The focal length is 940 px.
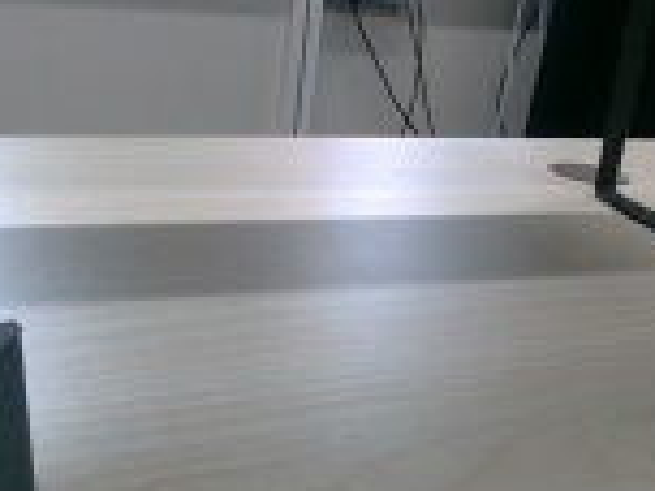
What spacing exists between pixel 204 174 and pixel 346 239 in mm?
97

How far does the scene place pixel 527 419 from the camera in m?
0.246

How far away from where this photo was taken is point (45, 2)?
1.398 meters

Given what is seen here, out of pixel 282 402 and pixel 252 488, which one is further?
pixel 282 402

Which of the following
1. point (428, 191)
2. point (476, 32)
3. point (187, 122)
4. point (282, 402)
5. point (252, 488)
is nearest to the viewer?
point (252, 488)

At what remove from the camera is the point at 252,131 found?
5.282 ft

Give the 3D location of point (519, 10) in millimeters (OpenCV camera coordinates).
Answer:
(357, -436, 1772)

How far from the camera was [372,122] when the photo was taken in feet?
5.611

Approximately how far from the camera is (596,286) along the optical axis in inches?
13.83

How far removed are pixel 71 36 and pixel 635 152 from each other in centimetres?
105.3

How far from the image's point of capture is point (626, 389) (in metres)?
0.270

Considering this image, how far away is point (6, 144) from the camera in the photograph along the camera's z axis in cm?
44.5

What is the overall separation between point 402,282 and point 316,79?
52.55 inches

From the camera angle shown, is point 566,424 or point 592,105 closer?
point 566,424

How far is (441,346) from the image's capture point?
0.283 metres

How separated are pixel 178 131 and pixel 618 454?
1378 mm

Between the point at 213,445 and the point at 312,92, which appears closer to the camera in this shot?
the point at 213,445

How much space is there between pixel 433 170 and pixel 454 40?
130.9cm

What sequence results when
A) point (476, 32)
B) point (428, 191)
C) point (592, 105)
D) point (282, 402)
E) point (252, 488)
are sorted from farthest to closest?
1. point (476, 32)
2. point (592, 105)
3. point (428, 191)
4. point (282, 402)
5. point (252, 488)

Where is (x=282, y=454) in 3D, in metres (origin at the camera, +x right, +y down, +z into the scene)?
(-0.011, 0.049, 0.217)

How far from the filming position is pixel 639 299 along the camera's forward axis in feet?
1.127

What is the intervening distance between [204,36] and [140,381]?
1.337m

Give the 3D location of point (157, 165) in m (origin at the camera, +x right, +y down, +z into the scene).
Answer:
(-0.079, -0.037, 0.436)
